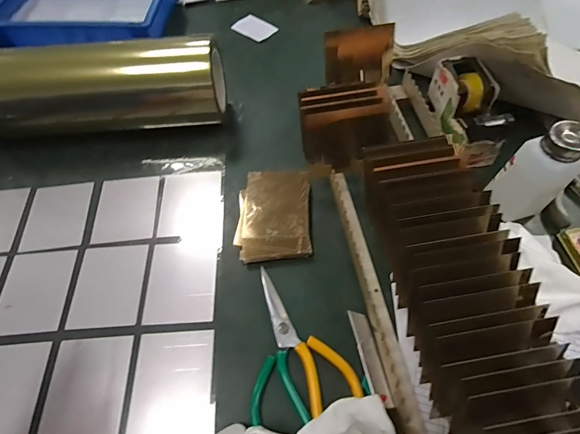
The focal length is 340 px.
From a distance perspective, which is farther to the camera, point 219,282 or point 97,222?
point 97,222

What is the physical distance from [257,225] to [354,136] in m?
0.191

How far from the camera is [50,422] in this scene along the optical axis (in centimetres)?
33.7

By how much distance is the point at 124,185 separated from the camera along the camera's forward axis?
19.03 inches

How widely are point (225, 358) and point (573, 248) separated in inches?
16.37

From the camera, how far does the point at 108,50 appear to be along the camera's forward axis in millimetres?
461

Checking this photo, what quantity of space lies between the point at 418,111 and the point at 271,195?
0.256 meters

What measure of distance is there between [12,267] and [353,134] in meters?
0.471

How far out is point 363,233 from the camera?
41.2cm

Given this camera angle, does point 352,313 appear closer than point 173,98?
Yes

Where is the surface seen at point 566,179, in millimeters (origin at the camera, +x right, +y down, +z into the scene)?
(298, -40, 371)

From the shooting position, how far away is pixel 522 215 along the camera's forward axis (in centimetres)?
42.9

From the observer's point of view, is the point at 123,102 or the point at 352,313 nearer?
the point at 352,313

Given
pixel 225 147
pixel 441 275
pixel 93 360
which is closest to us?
pixel 441 275

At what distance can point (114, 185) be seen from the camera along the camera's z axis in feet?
1.591

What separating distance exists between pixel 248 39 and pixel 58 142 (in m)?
0.366

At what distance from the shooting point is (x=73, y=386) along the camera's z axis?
0.353 m

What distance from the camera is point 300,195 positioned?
1.458 ft

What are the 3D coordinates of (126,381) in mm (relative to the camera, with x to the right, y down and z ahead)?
(-168, 169, 353)

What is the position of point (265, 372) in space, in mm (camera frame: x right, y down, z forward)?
(-25, 158, 349)

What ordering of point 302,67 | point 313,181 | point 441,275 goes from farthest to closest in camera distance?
point 302,67, point 313,181, point 441,275

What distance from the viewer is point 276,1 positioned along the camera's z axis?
0.701 meters

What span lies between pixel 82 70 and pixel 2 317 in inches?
12.65
